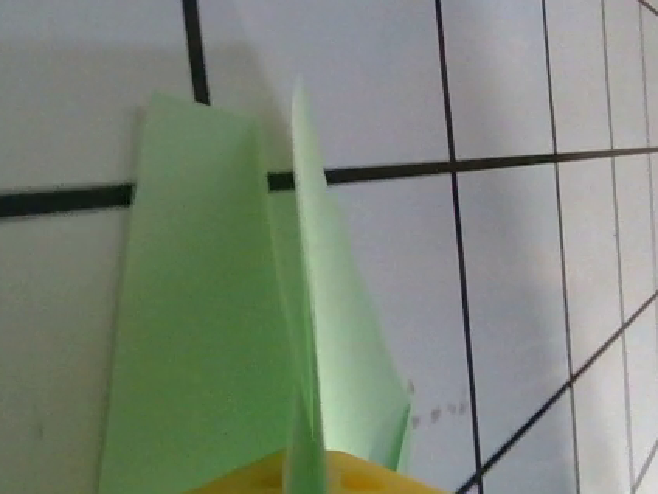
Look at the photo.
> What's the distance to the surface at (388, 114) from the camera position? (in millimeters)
About 164 mm.
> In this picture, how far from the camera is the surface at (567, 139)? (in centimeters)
I'd say 28.7 cm.
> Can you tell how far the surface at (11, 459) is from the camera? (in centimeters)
Its depth is about 8.2 cm.
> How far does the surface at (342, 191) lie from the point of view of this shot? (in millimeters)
The depth is 146 mm.
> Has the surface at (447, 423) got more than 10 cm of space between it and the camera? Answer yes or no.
yes
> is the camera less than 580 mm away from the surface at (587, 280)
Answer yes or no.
yes
